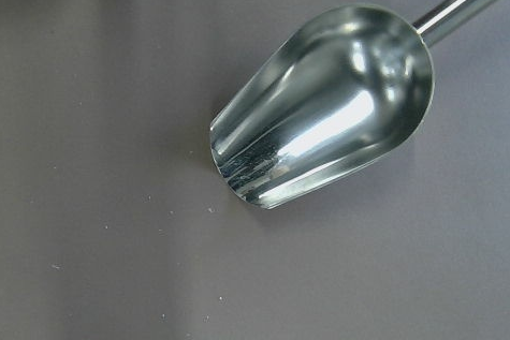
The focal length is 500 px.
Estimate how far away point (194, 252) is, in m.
0.35
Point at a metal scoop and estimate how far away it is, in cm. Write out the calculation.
Pixel: (344, 91)
Opposite edges: (319, 16), (422, 118)
Apparent size = sqrt((422 - 319)^2 + (118 - 16)^2) = 145 px
True size ≈ 9.0 cm
Depth = focal length * true size / apparent size = 500 * 9.0 / 145 = 31.0 cm
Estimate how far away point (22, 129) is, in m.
0.36
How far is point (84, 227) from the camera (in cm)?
35.6
